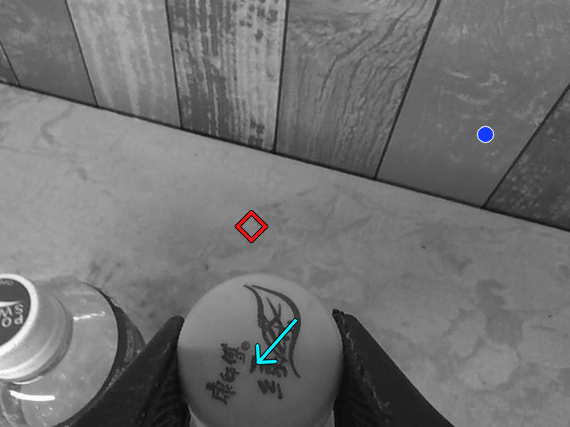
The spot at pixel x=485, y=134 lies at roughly 0.34 meters from the camera.
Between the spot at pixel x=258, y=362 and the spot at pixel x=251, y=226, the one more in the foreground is the spot at pixel x=258, y=362.
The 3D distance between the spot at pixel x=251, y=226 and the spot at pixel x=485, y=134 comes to 0.19 meters.
